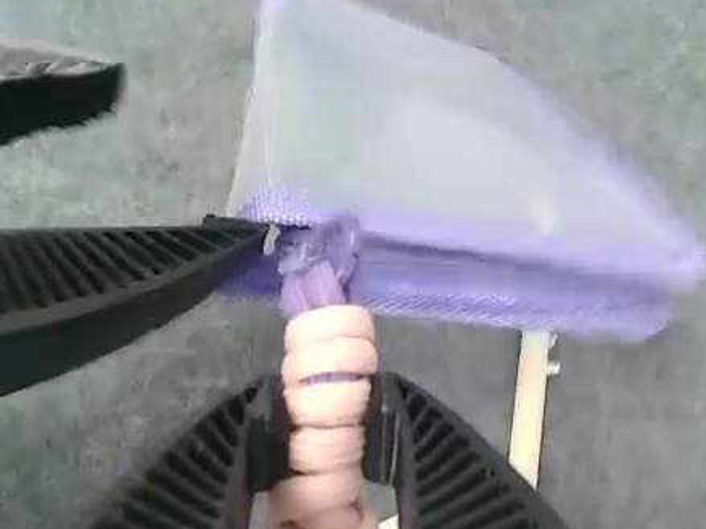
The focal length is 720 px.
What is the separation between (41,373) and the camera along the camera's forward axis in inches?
5.17

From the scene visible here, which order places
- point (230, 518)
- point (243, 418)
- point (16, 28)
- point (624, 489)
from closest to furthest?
point (230, 518)
point (243, 418)
point (624, 489)
point (16, 28)

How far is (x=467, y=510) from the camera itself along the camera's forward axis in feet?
0.32

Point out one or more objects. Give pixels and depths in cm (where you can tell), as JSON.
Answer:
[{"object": "pencil", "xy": [533, 404], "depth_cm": 30.5}, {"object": "cord", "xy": [325, 367]}, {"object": "pouch", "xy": [441, 156]}]

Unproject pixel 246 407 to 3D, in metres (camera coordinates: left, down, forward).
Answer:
(0.017, 0.023, 0.119)

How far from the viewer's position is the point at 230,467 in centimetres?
10.4

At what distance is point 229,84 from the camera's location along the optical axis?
0.35 metres

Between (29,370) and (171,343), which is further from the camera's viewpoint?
(171,343)

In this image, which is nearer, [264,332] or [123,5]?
[264,332]

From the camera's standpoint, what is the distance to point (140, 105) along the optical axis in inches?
13.41

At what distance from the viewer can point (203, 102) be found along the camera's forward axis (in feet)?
1.13

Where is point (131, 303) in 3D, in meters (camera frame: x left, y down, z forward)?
(0.041, 0.007, 0.137)

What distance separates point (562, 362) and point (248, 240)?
0.636 ft

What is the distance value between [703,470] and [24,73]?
0.977ft

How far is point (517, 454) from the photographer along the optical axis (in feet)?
0.99

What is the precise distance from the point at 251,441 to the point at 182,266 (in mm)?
48

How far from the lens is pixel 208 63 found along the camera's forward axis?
1.152 ft

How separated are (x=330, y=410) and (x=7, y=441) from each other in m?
0.21
